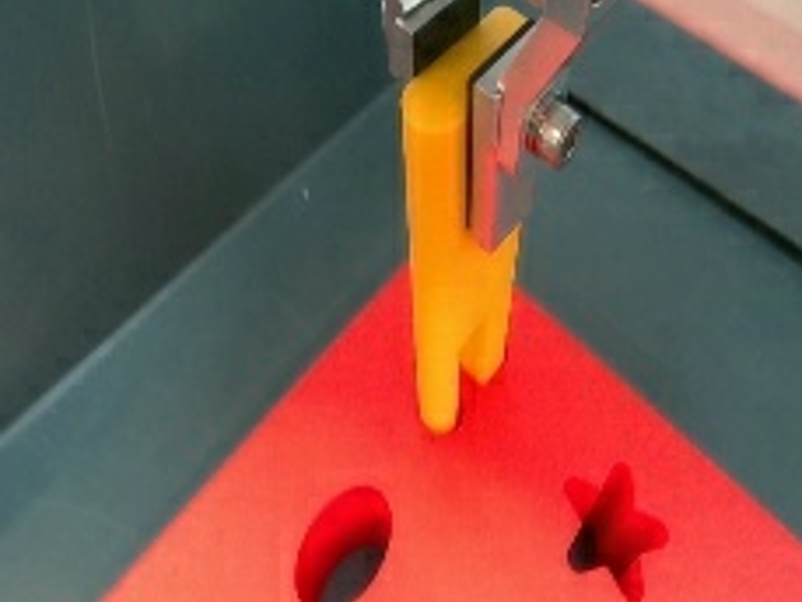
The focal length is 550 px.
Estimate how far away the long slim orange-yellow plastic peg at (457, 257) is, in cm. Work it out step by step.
Physical size ~ 10.9 cm
Edge pixels: (452, 425), (464, 40)
Apparent size = sqrt((464 - 452)**2 + (425 - 40)**2) = 385 px
Depth = focal length * physical size / apparent size = 550 * 10.9 / 385 = 15.6 cm
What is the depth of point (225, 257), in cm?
29.8
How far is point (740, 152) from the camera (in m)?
0.325
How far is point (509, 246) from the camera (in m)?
0.168
